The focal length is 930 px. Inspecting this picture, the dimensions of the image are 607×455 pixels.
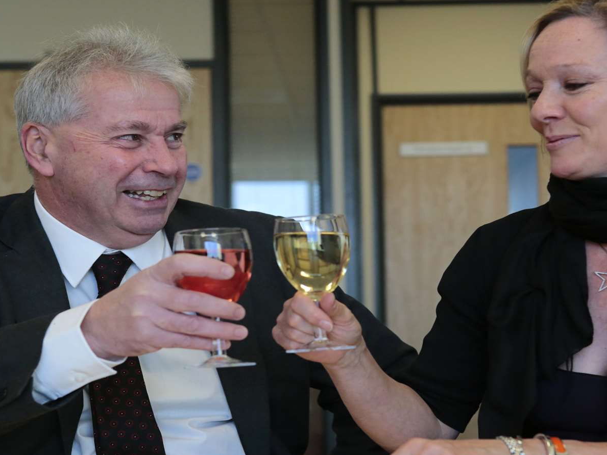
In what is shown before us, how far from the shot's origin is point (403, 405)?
1652mm

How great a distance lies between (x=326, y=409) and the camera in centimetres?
211

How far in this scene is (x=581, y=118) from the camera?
159cm

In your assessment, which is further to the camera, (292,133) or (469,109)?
(469,109)

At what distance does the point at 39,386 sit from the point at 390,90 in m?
5.65

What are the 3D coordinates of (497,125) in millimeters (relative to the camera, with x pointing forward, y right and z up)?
(6750, 1415, 748)

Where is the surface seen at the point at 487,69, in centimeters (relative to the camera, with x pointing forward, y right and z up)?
(681, 135, 116)

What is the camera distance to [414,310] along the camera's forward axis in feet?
22.1

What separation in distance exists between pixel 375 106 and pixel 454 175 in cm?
76

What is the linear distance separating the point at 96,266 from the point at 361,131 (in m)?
5.02

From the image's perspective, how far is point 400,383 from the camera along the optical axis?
1746 millimetres

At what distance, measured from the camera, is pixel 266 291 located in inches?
80.7

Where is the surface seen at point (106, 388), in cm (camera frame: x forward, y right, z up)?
(179, -37, -31)

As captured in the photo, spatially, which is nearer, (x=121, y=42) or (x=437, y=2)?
(x=121, y=42)

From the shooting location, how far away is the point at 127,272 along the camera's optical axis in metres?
1.98

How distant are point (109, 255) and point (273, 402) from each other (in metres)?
0.46

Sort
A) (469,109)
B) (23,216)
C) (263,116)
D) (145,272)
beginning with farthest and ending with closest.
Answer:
(469,109)
(263,116)
(23,216)
(145,272)

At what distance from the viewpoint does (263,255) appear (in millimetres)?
2107

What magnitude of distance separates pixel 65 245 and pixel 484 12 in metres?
5.47

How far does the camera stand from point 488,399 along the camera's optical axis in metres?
1.66

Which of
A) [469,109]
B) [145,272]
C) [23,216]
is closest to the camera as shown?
[145,272]

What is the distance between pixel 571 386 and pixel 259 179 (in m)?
3.50

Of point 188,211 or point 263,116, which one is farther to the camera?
point 263,116
